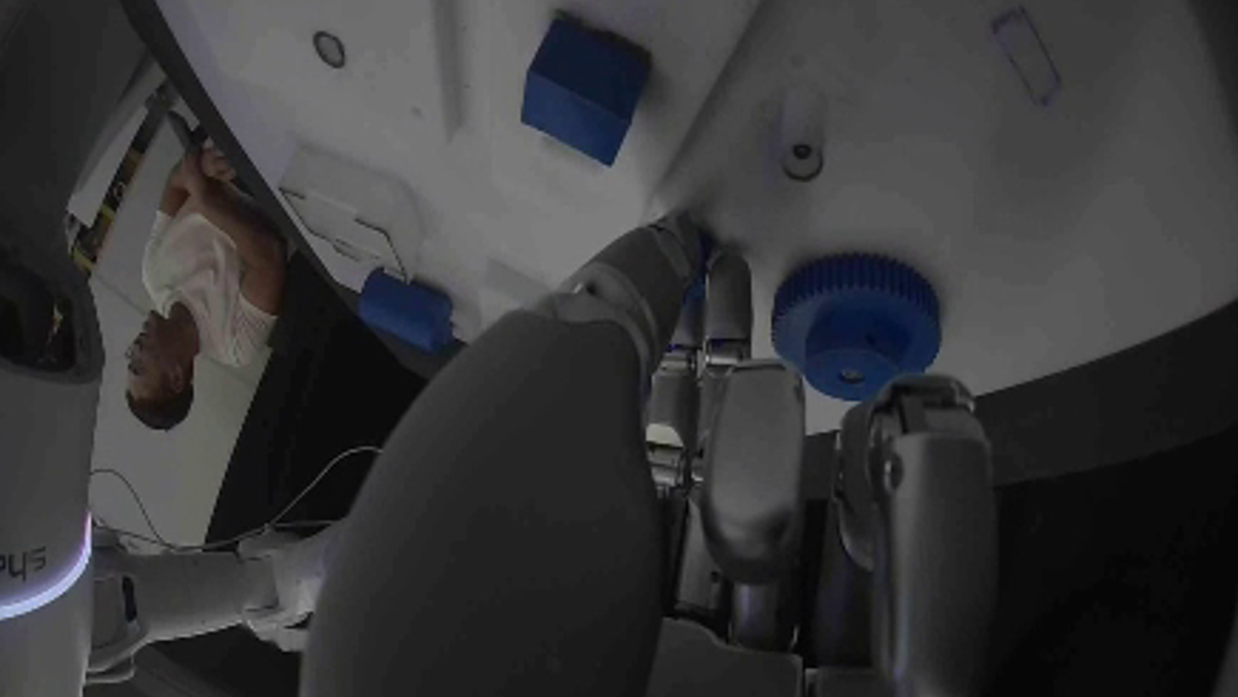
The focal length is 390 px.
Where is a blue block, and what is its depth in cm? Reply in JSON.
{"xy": [584, 86], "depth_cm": 6.4}
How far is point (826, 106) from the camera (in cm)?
6.9
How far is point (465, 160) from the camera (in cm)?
12.4
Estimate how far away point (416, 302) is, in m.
0.225
